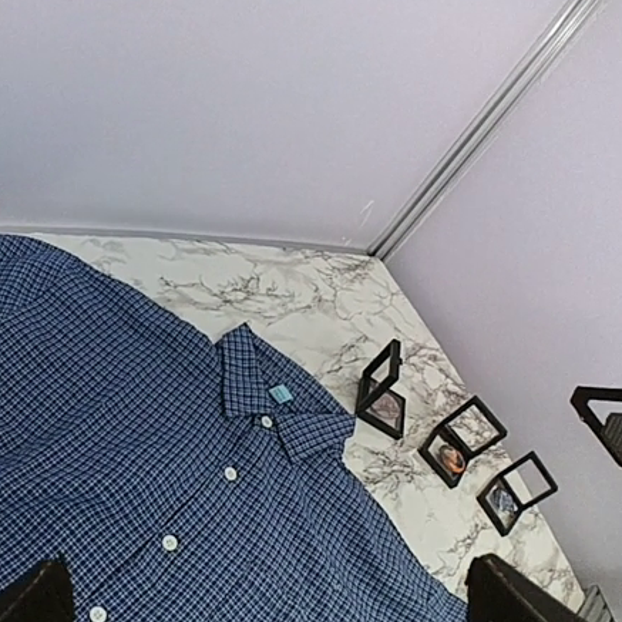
fingers to the turquoise sewn-in label how far
I estimate 0.417 m.
how far left or right do the fingers have to go to be in line with the garment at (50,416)
Approximately 0.182 m to the left.
Determine the axial distance between the fingertips and the garment.
Roughly 0.252 m ahead of the tips.
